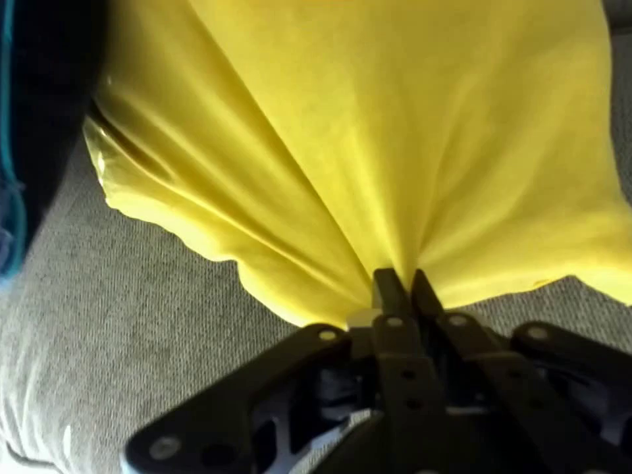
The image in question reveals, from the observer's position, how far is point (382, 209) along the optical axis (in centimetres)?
15.9

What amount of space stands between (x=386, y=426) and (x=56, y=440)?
0.408 m

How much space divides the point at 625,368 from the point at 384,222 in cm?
7.7

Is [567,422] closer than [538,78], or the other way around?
[567,422]

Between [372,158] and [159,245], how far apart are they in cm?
29.0

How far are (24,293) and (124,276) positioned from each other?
0.344ft

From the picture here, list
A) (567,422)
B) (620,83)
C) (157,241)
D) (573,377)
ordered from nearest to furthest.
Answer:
1. (567,422)
2. (573,377)
3. (620,83)
4. (157,241)

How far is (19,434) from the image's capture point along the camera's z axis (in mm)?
436

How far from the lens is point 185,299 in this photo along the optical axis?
1.266ft

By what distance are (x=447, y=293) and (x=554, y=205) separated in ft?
0.160

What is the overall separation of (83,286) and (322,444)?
13.89 inches

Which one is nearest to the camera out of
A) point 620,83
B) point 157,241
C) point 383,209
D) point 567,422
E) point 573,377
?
point 567,422

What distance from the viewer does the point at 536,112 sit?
17.0cm

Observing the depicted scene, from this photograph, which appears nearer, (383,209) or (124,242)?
(383,209)

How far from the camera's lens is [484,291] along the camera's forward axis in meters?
0.173

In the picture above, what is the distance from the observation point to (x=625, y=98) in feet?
1.032

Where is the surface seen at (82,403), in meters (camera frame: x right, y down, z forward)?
(-0.186, 0.133, 0.385)

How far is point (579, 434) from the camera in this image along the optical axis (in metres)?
0.078

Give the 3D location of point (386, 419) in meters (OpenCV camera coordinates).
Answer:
(0.013, 0.032, 0.085)

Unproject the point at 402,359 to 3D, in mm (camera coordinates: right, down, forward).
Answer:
(19, 26, 103)

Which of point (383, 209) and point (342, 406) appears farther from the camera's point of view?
point (383, 209)

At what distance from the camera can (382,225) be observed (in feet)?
0.520

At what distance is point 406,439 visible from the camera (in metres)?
0.077
